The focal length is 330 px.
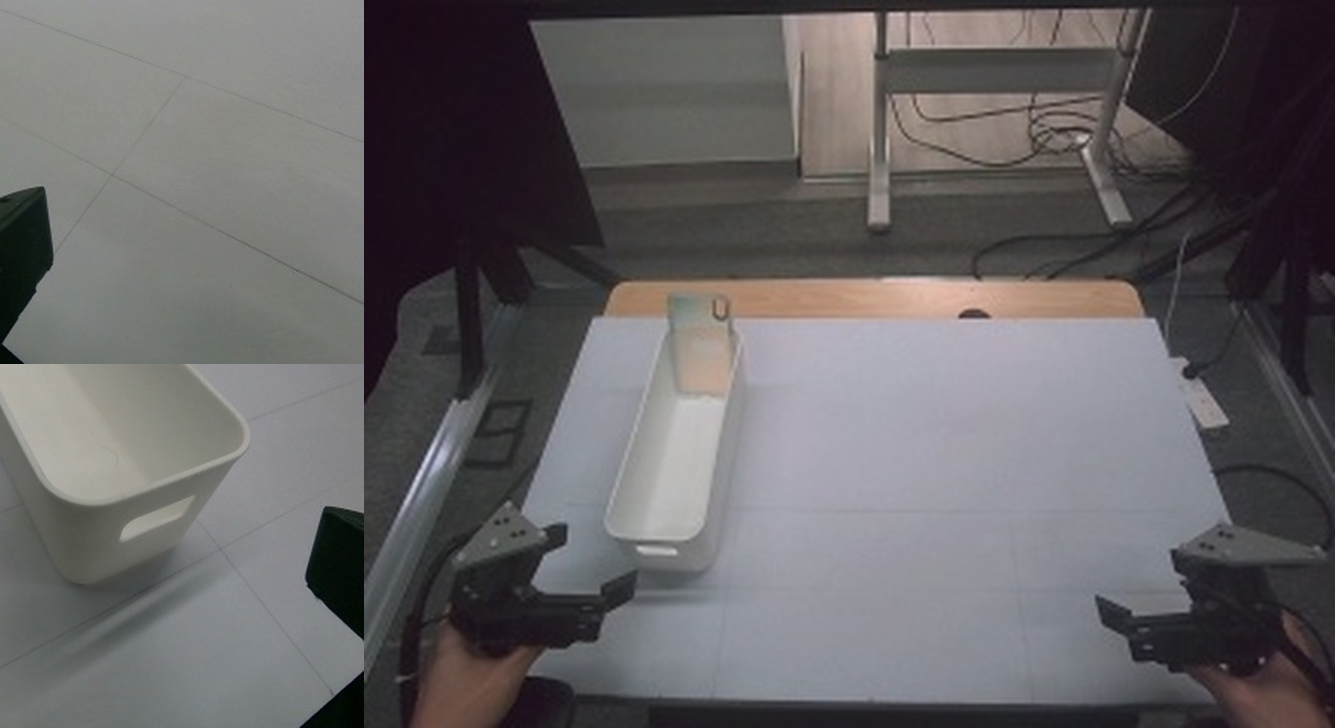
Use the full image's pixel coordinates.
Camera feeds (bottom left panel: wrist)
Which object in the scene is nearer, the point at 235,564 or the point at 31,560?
the point at 31,560

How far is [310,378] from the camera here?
373 millimetres

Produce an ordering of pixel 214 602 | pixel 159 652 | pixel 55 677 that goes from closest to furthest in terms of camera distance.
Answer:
pixel 55 677 → pixel 159 652 → pixel 214 602

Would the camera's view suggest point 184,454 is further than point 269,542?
No

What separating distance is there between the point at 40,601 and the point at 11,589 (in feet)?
0.06

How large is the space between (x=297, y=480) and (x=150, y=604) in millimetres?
170

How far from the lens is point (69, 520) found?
0.12m

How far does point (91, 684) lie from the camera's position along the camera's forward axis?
0.17m

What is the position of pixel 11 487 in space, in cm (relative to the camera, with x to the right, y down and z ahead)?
(-11.9, -4.1, 21.3)

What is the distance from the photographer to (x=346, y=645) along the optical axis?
0.23 metres

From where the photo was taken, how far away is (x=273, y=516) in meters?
0.26

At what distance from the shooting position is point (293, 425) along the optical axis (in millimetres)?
326

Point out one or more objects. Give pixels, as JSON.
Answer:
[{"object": "white bin", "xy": [123, 484]}]

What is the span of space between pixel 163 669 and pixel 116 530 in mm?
90

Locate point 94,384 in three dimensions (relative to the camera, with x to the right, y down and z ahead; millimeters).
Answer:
(-71, -132, 259)

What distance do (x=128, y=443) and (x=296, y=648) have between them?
182 mm

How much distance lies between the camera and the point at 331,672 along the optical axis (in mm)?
213

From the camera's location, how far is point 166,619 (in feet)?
0.65
